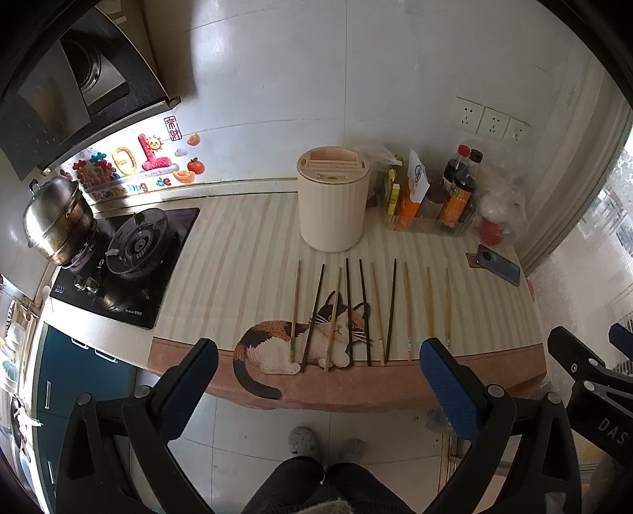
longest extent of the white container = 230 mm
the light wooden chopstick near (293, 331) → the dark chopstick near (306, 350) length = 47 mm
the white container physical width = 131 mm
